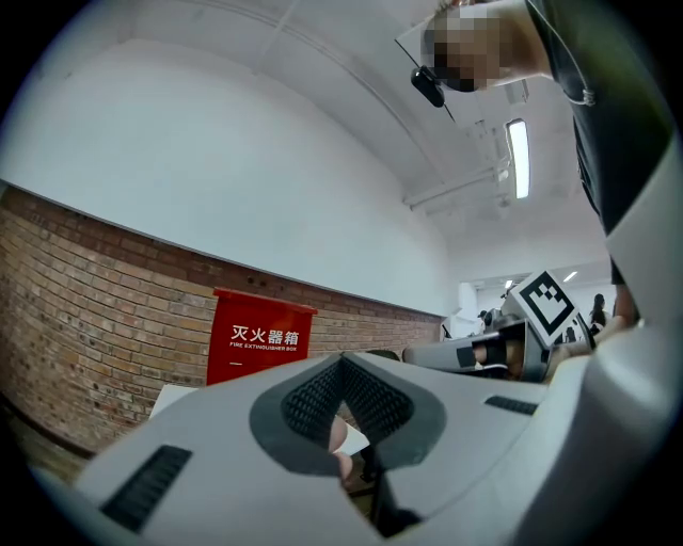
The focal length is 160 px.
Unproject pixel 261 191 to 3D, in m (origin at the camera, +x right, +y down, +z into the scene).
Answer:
(-0.452, -0.466, 0.809)

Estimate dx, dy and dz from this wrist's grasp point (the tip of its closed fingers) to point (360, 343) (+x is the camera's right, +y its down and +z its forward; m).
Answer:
(0.158, 0.573, 1.229)

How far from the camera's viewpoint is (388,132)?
4.651 feet

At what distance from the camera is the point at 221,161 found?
658 mm

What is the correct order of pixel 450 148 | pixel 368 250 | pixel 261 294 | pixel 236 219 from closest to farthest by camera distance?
1. pixel 236 219
2. pixel 261 294
3. pixel 368 250
4. pixel 450 148

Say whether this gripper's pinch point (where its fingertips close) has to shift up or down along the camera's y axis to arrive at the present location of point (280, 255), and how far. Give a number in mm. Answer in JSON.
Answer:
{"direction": "up", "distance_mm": 149}

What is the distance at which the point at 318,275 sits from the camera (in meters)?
0.999

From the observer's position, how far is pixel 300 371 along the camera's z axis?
86 millimetres

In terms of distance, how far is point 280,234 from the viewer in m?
0.864

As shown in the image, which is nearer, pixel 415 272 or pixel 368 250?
pixel 368 250

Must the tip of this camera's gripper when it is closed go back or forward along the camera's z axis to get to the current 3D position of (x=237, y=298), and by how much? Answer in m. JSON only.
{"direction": "forward", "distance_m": 0.330}

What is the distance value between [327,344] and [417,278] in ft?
4.750

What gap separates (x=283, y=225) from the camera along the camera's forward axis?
87.9 cm

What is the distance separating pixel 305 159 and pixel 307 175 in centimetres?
14.7

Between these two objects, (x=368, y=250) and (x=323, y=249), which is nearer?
(x=323, y=249)

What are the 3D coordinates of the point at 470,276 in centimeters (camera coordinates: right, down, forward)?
(258.0, 8.0, 272.4)

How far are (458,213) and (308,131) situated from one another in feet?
9.547

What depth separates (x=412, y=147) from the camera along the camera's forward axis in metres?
1.560

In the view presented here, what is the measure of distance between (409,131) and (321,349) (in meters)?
2.335

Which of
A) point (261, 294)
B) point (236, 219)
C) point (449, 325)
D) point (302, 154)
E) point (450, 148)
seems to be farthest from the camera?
point (449, 325)

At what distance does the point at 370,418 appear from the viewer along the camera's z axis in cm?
7.4

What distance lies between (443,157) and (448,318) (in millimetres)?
2770

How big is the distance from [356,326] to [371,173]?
158.9cm

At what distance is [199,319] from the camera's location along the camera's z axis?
2.096 feet

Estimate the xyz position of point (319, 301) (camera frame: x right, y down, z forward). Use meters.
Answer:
(-0.153, 0.203, 1.126)

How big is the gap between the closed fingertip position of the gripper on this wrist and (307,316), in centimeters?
50.3

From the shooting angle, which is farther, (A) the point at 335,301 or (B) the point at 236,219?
(A) the point at 335,301
